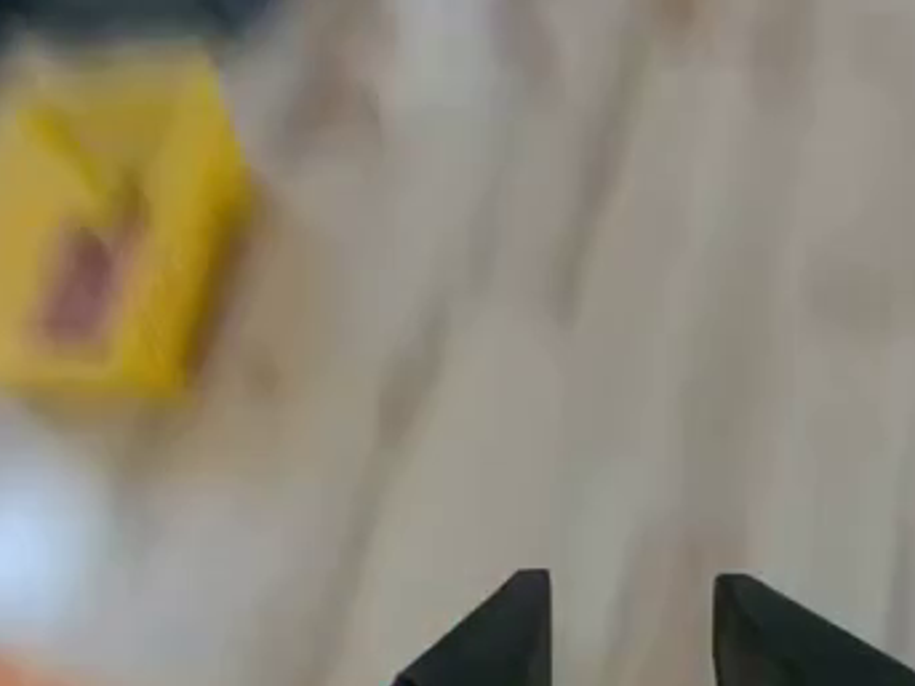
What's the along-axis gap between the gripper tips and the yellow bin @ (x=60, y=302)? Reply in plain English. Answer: 285 mm from the fingertips.
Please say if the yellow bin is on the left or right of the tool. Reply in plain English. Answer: Looks like left.
